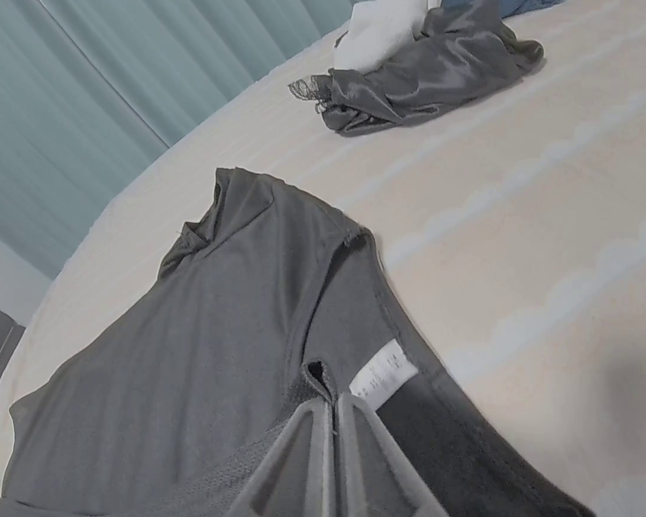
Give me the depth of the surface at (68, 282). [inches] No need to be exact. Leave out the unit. 29
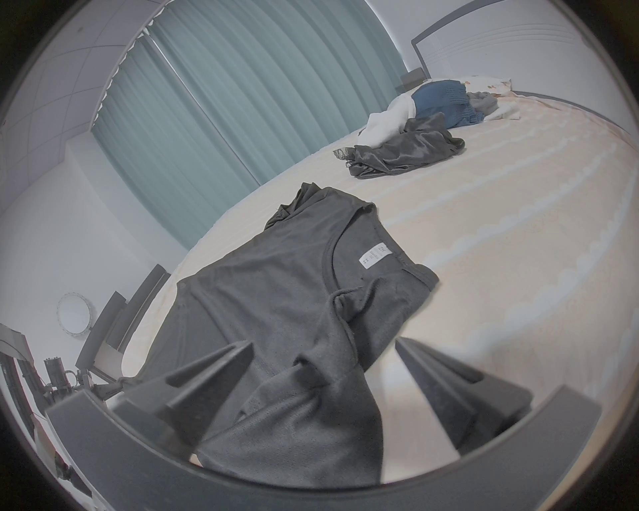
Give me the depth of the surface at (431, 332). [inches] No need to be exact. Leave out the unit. 4
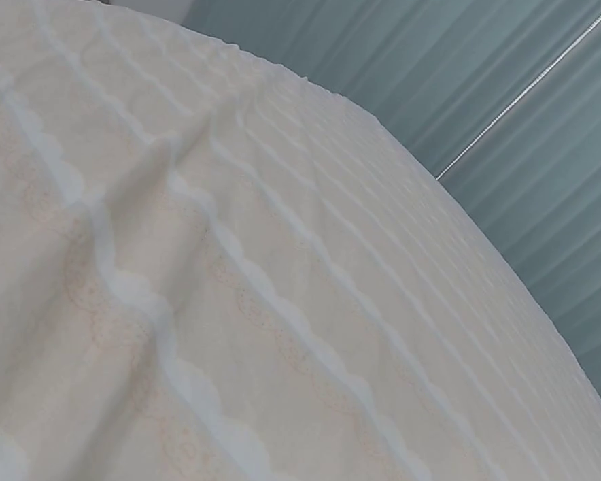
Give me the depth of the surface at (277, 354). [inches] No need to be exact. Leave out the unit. 6
